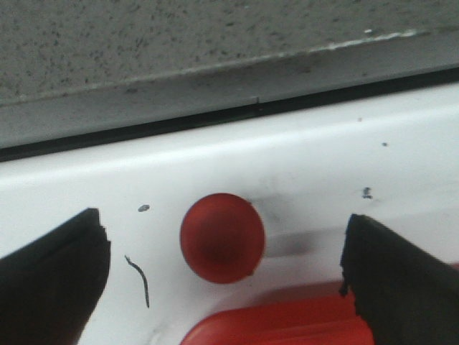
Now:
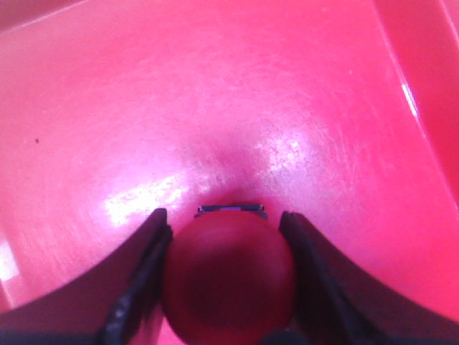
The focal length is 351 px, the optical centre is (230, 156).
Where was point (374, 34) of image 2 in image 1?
out of view
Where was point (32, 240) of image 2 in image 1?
out of view
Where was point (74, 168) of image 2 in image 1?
out of view
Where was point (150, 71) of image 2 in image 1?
out of view
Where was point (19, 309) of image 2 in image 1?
on the gripper
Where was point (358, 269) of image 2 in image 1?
on the gripper
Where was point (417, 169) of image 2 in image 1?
out of view
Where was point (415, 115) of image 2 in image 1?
out of view
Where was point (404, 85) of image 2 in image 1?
out of view
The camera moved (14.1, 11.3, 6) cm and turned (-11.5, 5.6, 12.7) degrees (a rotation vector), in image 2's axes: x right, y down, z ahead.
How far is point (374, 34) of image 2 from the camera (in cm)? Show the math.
Same point in image 1: out of view, so can't triangulate
Depth: about 17.2 cm
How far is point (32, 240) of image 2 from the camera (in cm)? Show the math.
Same point in image 1: out of view, so can't triangulate
Depth: about 17.0 cm
